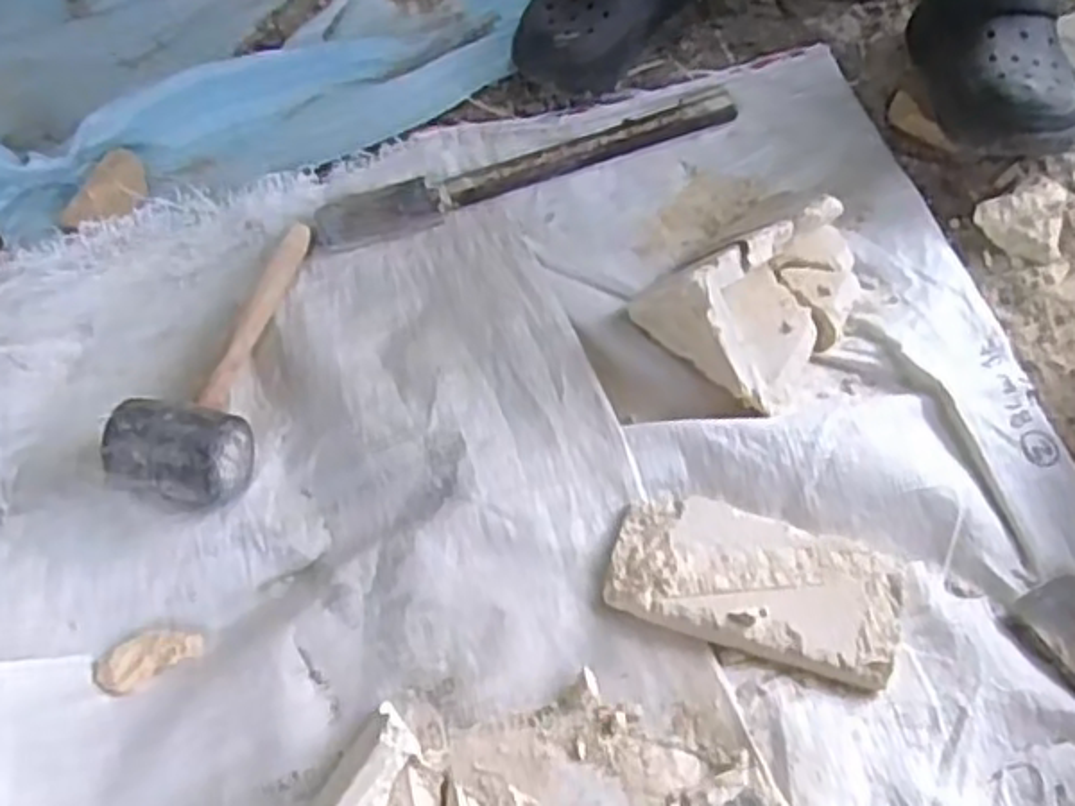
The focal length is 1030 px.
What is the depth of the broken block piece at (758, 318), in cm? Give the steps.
Opposite edges: (839, 200), (693, 365)
Real span ≈ 17.9 cm
Span in the image = sqrt((839 - 693)^2 + (365 - 200)^2) = 220 px
Depth = focal length * real span / span in the image = 1030 * 17.9 / 220 = 83.8 cm
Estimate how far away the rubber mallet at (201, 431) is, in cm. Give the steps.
Opposite edges: (294, 225), (221, 504)
Real span ≈ 23.8 cm
Span in the image = sqrt((294 - 221)^2 + (504 - 225)^2) = 288 px
Depth = focal length * real span / span in the image = 1030 * 23.8 / 288 = 85.1 cm
